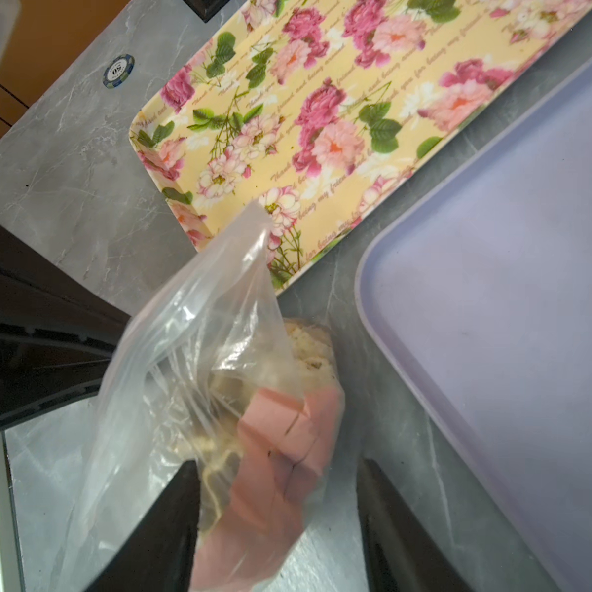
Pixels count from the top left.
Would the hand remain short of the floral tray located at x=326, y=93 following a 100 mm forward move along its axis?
Yep
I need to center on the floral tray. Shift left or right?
right
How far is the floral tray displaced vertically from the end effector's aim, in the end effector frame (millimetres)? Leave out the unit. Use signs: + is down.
-98
